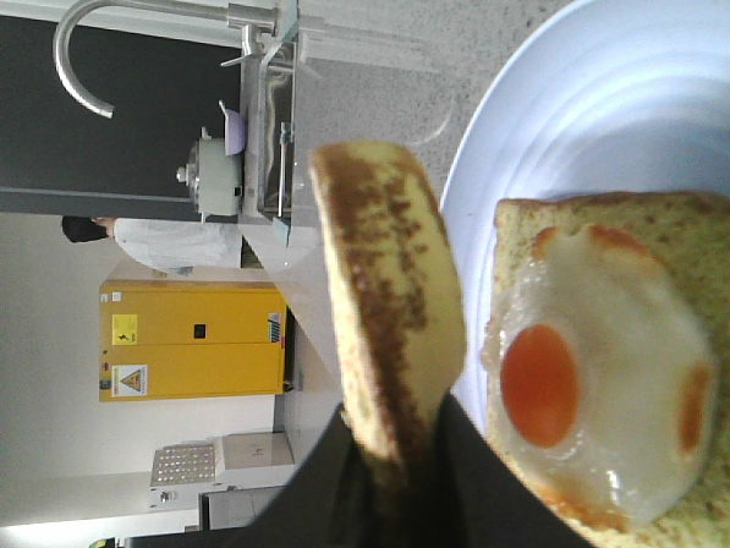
Determine whether the bread at (389, 262) is within 6.3 centimetres of the end-effector fingertips. Write 1 for yes and 0 for no.
1
